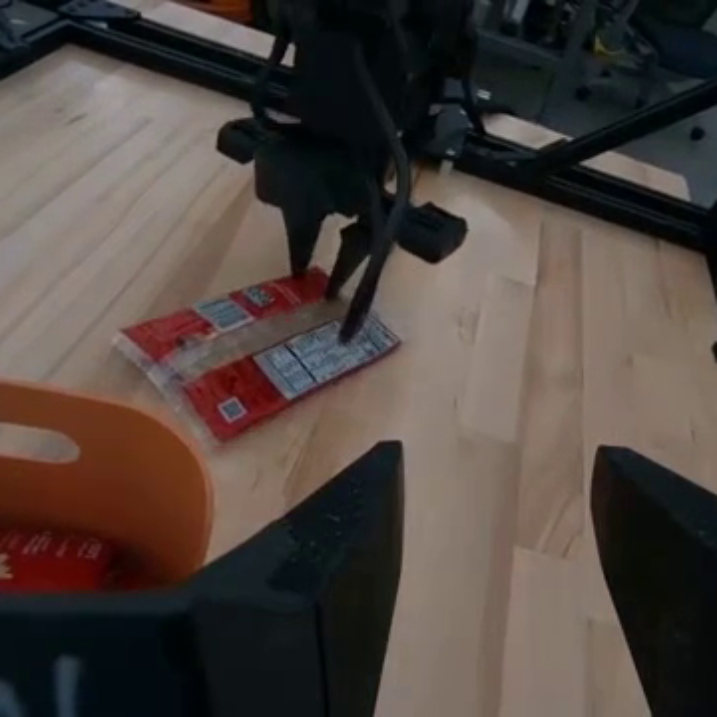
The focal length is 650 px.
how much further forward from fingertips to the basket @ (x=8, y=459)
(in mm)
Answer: The basket @ (x=8, y=459) lies ahead of the gripper tips, along the gripper axis, by 135 mm.
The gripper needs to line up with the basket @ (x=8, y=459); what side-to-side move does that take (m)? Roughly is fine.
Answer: The sideways correction needed to align the end effector with the basket @ (x=8, y=459) is 0.19 m to the left.
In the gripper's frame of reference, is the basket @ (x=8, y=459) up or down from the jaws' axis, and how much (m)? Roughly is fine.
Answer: The gripper's vertical error to the basket @ (x=8, y=459), expressed in its own frame, is 0.07 m down.
